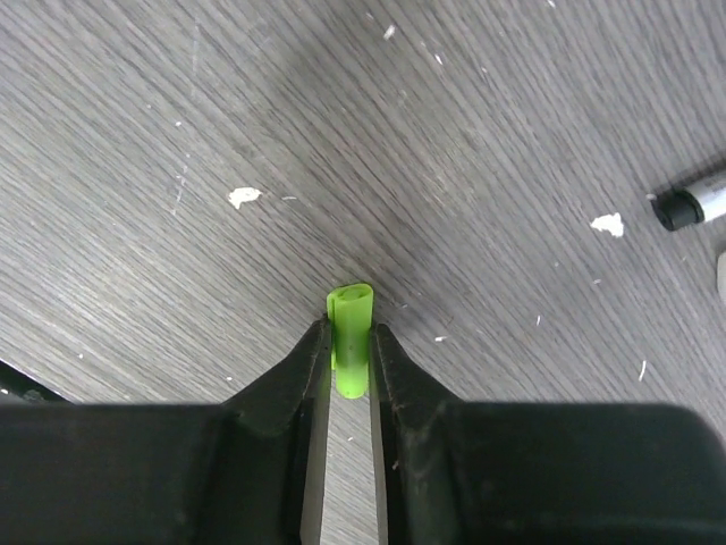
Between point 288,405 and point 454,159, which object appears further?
point 454,159

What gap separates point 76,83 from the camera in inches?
4.34

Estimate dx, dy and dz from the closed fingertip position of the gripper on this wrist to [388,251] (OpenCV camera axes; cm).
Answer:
(1.2, -2.6, -1.4)

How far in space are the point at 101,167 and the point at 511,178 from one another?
0.113 m

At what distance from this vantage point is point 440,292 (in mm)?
143

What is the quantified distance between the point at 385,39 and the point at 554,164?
0.056 m

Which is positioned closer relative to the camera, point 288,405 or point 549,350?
point 288,405

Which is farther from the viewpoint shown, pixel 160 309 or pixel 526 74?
pixel 160 309

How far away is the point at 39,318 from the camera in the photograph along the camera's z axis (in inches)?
5.92

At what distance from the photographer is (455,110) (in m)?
0.113

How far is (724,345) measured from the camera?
0.504 feet

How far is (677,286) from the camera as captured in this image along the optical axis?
5.54 inches

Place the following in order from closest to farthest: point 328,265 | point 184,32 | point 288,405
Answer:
point 288,405, point 184,32, point 328,265

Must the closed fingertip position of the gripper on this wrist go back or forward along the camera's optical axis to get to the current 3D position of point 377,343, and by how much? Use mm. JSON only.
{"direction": "back", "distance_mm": 30}

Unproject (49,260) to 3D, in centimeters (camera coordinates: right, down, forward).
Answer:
(-9.6, -0.5, 13.8)

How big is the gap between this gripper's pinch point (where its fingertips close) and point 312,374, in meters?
0.054

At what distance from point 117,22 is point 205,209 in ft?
0.160

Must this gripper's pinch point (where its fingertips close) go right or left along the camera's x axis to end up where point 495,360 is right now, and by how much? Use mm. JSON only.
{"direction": "right", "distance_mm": 51}

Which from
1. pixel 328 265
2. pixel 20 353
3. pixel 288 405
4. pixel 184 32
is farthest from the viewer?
pixel 20 353

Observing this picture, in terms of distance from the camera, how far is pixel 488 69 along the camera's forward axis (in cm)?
10.8

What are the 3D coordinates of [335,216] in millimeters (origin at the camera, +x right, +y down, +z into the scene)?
(-6, -18, 129)

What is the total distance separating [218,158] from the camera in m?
0.120

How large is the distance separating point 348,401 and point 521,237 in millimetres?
87

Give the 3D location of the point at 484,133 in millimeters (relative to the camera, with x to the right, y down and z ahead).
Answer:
(33, -38, 116)

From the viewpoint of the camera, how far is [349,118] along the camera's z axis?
11.4 cm

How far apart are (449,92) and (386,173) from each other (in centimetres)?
2.6

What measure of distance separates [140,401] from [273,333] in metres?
0.065
